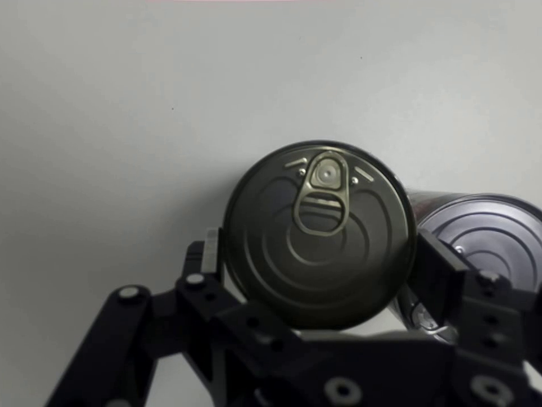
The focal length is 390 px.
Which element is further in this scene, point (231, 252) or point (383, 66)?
point (383, 66)

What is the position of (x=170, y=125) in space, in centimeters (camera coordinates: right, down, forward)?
(-7.0, -5.4, 26.4)

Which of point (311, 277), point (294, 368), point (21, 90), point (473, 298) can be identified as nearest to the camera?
point (294, 368)

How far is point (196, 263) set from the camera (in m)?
0.132

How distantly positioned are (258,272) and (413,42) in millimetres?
202

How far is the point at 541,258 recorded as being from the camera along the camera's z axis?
0.167 meters

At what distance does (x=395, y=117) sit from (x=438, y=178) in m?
0.051

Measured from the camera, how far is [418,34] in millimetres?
264

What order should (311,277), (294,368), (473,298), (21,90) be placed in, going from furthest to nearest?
(21,90) → (311,277) → (473,298) → (294,368)

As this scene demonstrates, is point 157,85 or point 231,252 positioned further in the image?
point 157,85

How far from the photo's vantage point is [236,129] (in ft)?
0.870

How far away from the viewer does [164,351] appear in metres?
0.113

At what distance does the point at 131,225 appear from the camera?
0.268 metres

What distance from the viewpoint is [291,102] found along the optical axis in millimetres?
265

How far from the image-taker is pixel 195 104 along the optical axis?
26.3cm

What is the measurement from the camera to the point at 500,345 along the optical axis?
0.088 m

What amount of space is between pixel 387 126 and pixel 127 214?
0.189 m

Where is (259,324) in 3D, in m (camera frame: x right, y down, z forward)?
(-0.003, 0.029, 0.093)

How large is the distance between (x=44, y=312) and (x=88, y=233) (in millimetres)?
69

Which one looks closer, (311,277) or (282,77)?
(311,277)

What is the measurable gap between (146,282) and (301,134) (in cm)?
15.1

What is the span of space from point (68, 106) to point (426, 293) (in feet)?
0.824

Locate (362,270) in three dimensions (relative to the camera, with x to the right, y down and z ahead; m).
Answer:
(0.034, 0.025, 0.149)
